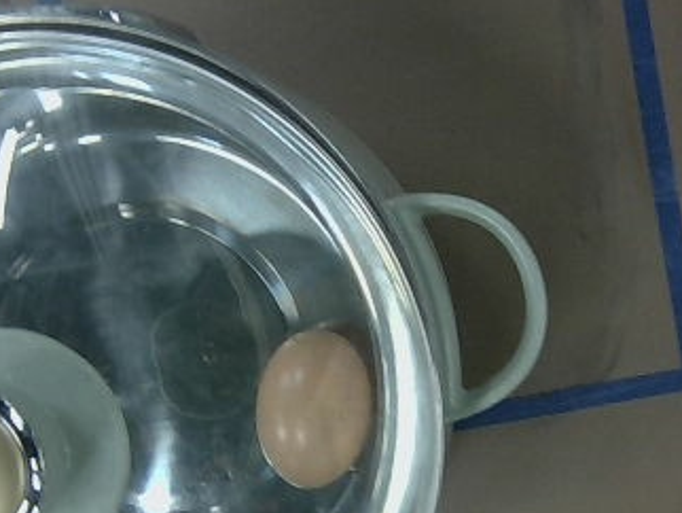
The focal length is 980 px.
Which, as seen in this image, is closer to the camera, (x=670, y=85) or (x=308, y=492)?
(x=308, y=492)

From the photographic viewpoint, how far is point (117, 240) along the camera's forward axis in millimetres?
388

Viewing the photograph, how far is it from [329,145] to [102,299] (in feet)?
0.482

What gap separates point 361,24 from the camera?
419mm

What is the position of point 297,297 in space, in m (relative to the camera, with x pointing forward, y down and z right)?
(0.381, 0.016, -0.017)

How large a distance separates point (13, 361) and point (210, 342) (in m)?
0.136

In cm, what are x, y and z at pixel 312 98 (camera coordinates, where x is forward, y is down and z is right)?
(42.3, -6.6, -1.2)

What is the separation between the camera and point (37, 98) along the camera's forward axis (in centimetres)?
33.1

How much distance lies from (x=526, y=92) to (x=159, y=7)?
15.9 cm

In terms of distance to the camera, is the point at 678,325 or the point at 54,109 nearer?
the point at 54,109

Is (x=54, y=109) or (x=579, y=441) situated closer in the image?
(x=54, y=109)

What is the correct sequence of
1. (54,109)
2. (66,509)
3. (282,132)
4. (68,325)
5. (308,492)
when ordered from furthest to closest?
1. (68,325)
2. (308,492)
3. (54,109)
4. (282,132)
5. (66,509)

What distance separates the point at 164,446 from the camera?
1.294 feet

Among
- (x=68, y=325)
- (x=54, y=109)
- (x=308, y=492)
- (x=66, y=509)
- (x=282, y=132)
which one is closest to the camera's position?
(x=66, y=509)

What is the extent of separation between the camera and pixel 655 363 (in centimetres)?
40.5

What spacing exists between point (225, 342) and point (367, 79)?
12.6cm

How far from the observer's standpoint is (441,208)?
0.302 metres

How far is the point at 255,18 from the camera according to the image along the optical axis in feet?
1.393

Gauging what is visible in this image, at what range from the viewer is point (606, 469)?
0.409 m

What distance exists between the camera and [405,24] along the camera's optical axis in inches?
16.39

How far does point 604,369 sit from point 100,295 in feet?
0.689

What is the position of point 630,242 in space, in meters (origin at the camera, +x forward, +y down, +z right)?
(0.406, -0.006, 0.121)

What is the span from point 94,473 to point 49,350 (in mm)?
35
